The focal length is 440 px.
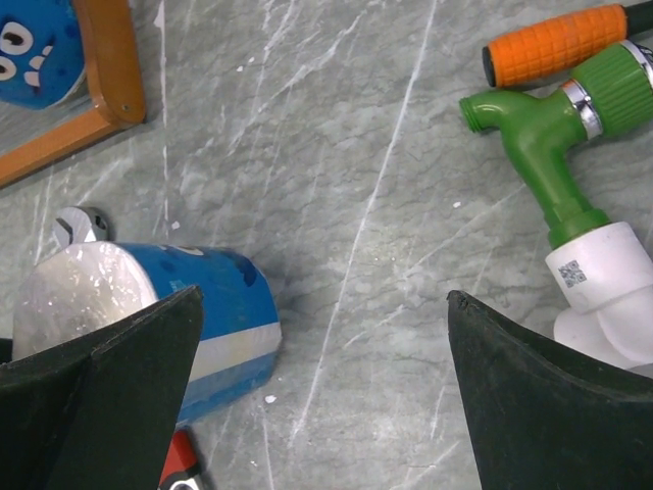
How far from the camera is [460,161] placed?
0.250m

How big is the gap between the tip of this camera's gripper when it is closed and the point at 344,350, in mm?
134

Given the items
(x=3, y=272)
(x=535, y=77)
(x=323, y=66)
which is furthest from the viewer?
(x=3, y=272)

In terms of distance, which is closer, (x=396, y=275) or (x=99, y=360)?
(x=99, y=360)

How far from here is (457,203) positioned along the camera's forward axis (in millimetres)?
250

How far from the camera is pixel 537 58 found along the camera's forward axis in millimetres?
213

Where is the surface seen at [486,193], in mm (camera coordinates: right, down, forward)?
(89, -29, 243)

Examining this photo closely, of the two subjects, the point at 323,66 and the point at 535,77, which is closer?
the point at 535,77

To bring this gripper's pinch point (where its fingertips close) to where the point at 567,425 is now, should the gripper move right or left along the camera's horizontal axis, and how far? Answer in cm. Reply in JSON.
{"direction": "right", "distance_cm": 4.0}

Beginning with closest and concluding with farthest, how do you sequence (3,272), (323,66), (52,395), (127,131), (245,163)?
1. (52,395)
2. (323,66)
3. (245,163)
4. (127,131)
5. (3,272)

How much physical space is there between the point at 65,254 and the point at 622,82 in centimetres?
27.5

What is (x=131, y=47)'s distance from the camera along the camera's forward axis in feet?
1.137

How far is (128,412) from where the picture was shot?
0.331ft

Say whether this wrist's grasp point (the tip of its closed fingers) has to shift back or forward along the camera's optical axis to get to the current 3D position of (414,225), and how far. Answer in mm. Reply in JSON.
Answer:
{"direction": "forward", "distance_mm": 110}

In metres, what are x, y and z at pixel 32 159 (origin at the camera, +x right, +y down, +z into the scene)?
(-0.238, -0.069, 0.361)

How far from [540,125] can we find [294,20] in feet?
0.586

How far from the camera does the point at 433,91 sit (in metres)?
0.257

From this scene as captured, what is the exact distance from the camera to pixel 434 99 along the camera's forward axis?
0.257 metres

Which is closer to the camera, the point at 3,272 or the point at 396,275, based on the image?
the point at 396,275

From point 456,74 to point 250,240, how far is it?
0.548 ft

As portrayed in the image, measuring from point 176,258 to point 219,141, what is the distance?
0.381ft

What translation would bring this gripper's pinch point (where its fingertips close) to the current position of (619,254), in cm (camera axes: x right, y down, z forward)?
(12.3, -1.4, 3.0)

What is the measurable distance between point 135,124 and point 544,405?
0.339 m

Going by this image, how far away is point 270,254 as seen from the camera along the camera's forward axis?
0.975ft

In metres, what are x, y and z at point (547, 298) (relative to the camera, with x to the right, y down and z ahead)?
(0.116, 0.028, 0.229)

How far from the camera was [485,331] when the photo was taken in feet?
0.355

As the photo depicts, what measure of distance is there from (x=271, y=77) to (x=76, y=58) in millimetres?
153
